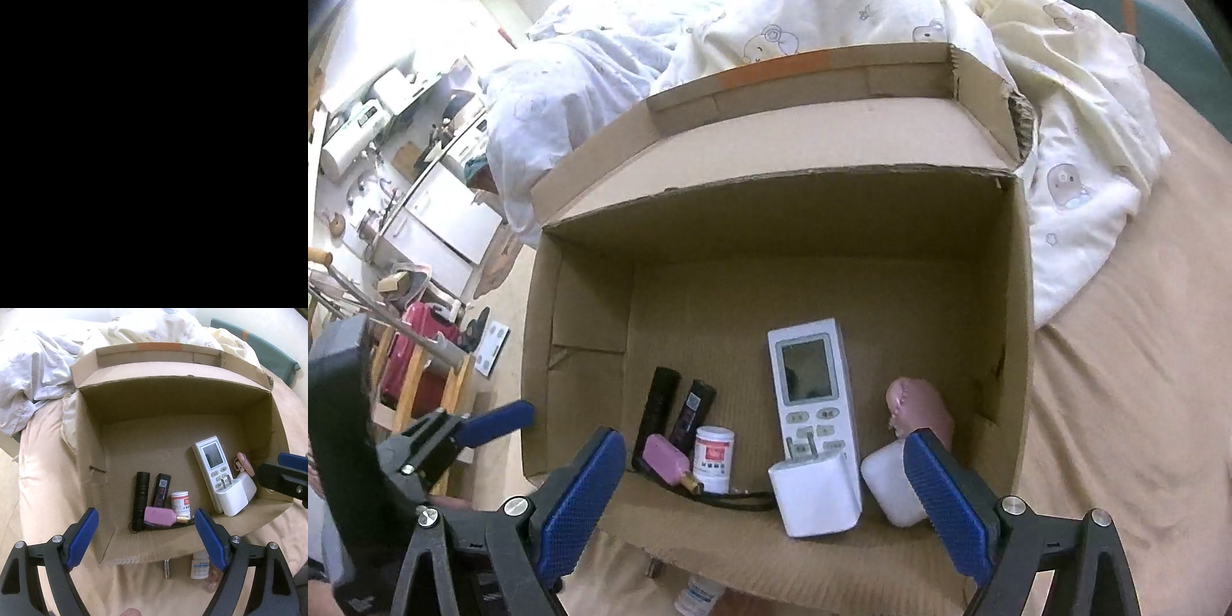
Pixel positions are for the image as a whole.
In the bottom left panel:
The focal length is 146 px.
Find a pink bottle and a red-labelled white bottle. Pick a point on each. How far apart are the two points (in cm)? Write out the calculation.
Pink bottle: at (162, 517), depth: about 19.2 cm
Red-labelled white bottle: at (180, 501), depth: about 19.9 cm
Gap in the image plane: about 3.3 cm
Depth gap = 19.9 - 19.2 = 0.7 cm
Distance = sqrt(gap in the image plane^2 + depth gap^2) = sqrt(3.3^2 + 0.7^2) = 3.4 cm
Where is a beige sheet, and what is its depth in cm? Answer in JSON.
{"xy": [41, 473], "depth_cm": 24.7}
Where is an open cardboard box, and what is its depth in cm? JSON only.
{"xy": [172, 402], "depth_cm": 19.0}
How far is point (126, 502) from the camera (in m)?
0.217
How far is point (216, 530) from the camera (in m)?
0.080
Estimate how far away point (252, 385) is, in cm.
14.2
